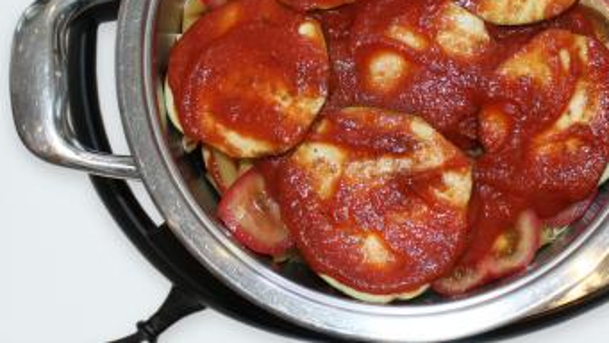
I'd like the distance from the camera to the tomato slice at <497, 258>. Answer: 557 mm
Could you tell me whether the round eggplant slice at <375, 200> would fit into a gap 180 mm wide? Answer: yes
